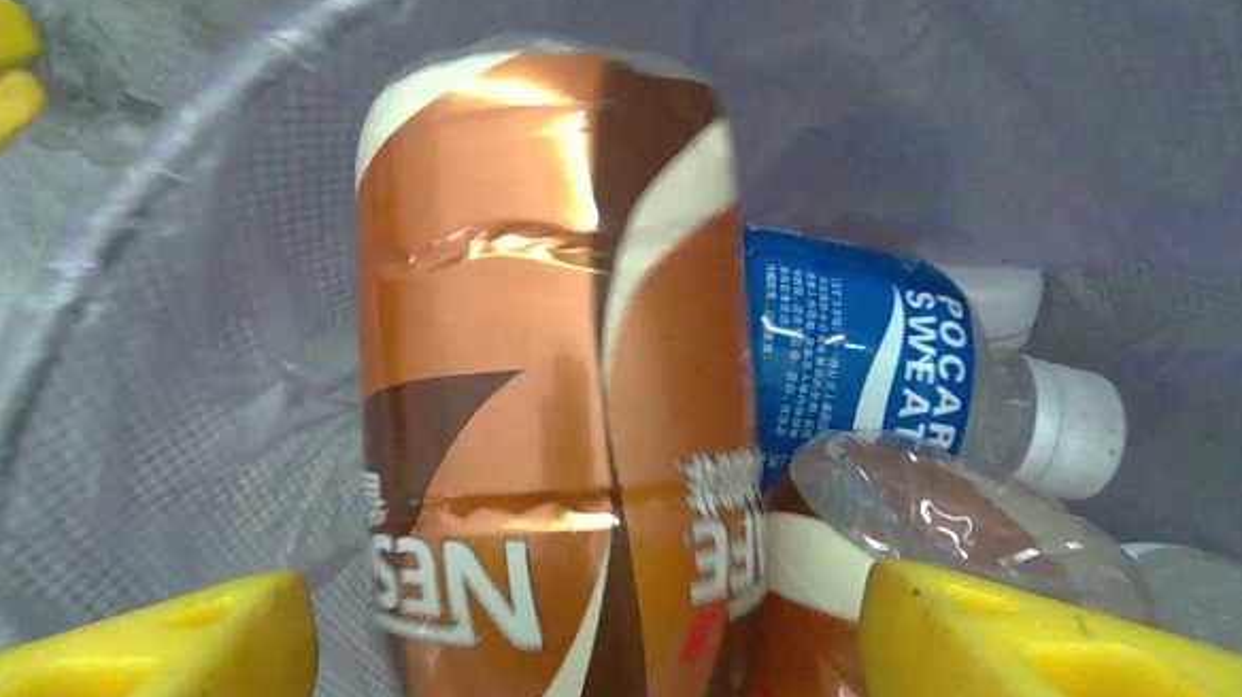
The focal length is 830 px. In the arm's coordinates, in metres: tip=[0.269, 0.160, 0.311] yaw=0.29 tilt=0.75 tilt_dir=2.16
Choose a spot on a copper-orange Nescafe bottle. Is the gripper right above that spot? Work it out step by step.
Copper-orange Nescafe bottle: pixel (534, 421)
Spot straight below the gripper: (598, 604)
Gap right in the picture ~ -0.006 m
Gap up in the picture ~ 0.021 m
Picture right, in the arm's axes = (cos(yaw), sin(yaw)) = (cos(0.29), sin(0.29)) = (0.958, 0.286)
Picture up, in the arm's axes = (-sin(yaw), cos(yaw)) = (-0.286, 0.958)
Move = gap right * picture right + gap up * picture up = -0.006 * (0.958, 0.286) + 0.021 * (-0.286, 0.958) = (-0.012, 0.018) m
Target = tip + move = (0.269, 0.160) + (-0.012, 0.018) = (0.257, 0.178) m
Distance to move = sqrt((-0.012)**2 + 0.018**2) = 0.022 m
Lined up (within 0.02 m)? 0.022 >= 0.02, so no
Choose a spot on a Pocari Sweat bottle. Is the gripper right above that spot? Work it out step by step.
Pocari Sweat bottle: pixel (853, 358)
Spot straight below the gripper: (598, 604)
Gap right in the picture ~ 0.035 m
Gap up in the picture ~ 0.039 m
Picture right, in the arm's axes = (cos(yaw), sin(yaw)) = (cos(0.29), sin(0.29)) = (0.958, 0.286)
Picture up, in the arm's axes = (-sin(yaw), cos(yaw)) = (-0.286, 0.958)
Move = gap right * picture right + gap up * picture up = 0.035 * (0.958, 0.286) + 0.039 * (-0.286, 0.958) = (0.022, 0.047) m
Target = tip + move = (0.269, 0.160) + (0.022, 0.047) = (0.291, 0.207) m
Distance to move = sqrt(0.022**2 + 0.047**2) = 0.052 m
Lined up (within 0.02 m)? 0.052 >= 0.02, so no
